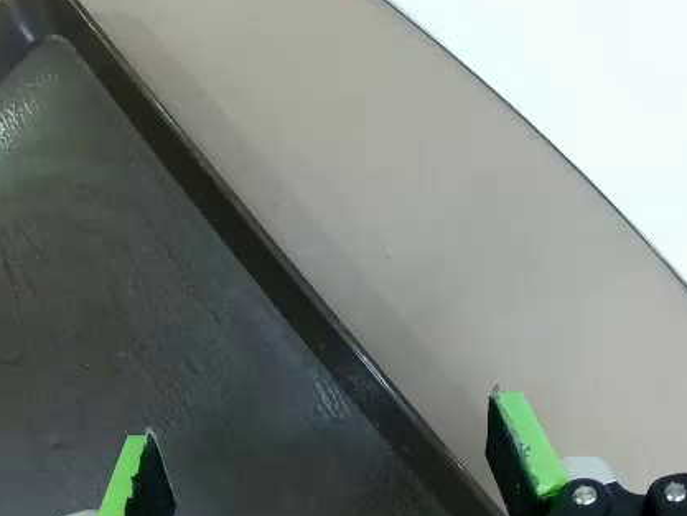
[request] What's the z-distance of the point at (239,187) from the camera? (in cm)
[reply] 25.7 centimeters from the camera.
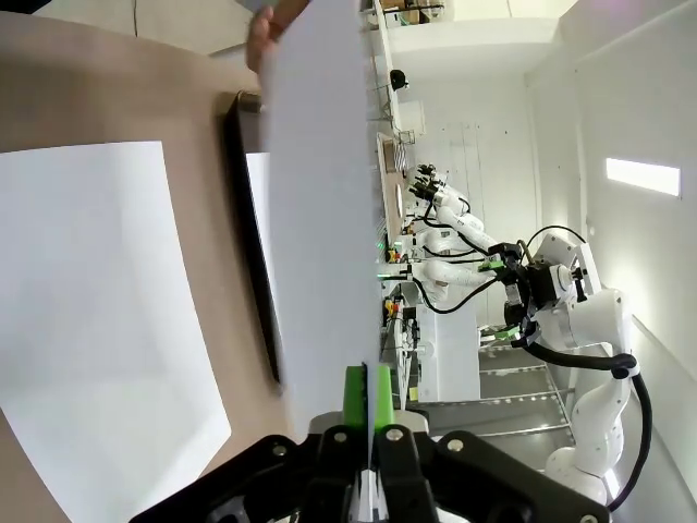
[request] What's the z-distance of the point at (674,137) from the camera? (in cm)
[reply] 165.0 centimeters from the camera.
